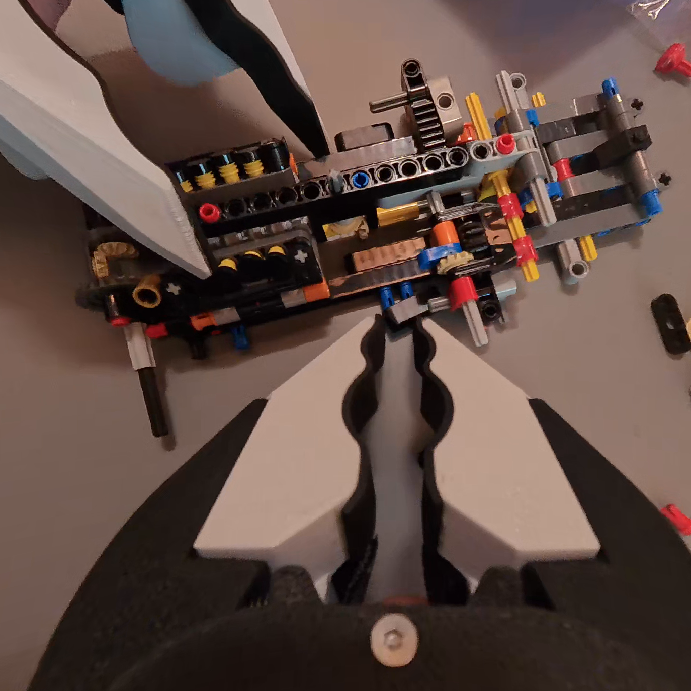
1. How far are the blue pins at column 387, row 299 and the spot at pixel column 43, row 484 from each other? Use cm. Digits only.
13.9
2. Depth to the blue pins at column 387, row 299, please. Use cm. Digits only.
15.0
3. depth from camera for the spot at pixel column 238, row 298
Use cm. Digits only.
14.3
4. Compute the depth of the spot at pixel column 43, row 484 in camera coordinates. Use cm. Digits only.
15.9
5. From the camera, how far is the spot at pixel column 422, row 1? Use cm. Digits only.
18.7
